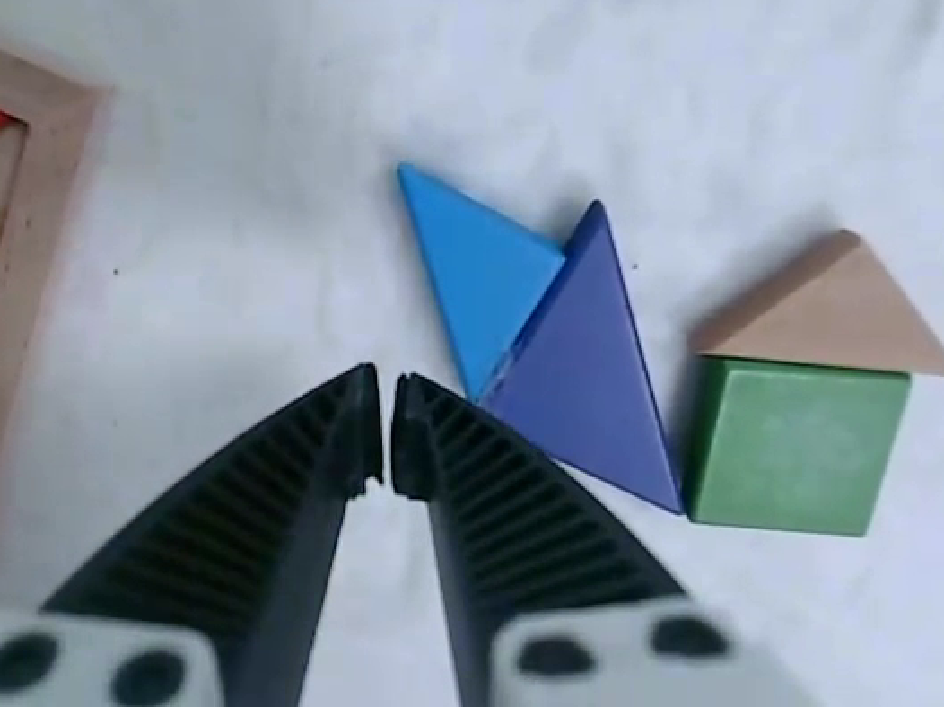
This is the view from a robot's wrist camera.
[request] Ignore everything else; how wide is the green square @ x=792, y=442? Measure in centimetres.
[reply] 3.6 centimetres or so.
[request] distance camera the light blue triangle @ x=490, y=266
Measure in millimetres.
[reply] About 142 millimetres.
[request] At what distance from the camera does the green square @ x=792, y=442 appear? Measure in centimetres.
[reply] It's 15.2 centimetres away.
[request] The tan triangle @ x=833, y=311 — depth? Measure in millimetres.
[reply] 144 millimetres or so.
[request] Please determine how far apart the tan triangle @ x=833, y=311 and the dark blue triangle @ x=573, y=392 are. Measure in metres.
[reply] Straight line: 0.048 metres.
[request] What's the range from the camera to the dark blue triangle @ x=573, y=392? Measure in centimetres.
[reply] Roughly 14.9 centimetres from the viewpoint.
